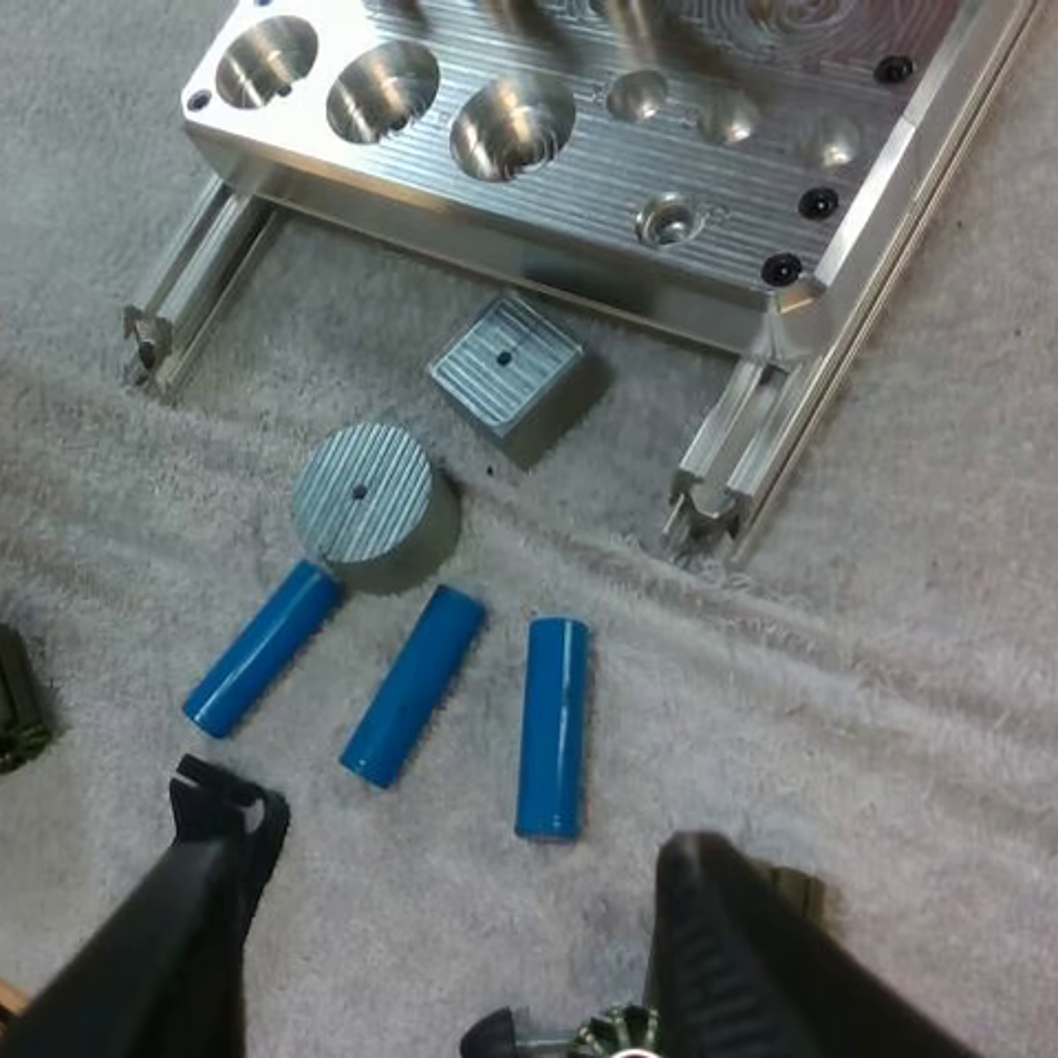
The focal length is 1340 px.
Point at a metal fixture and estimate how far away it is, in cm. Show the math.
Pixel: (521, 380)
Edges: (467, 328), (569, 426)
Size in the image = √((569 - 467)² + (426 - 328)²) = 141 px
Actual size ≈ 4.6 cm
Depth = focal length × actual size / size in the image = 1340 × 4.6 / 141 = 43.7 cm
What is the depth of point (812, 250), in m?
0.367
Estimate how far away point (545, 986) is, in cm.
37.8
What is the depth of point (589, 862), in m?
0.386
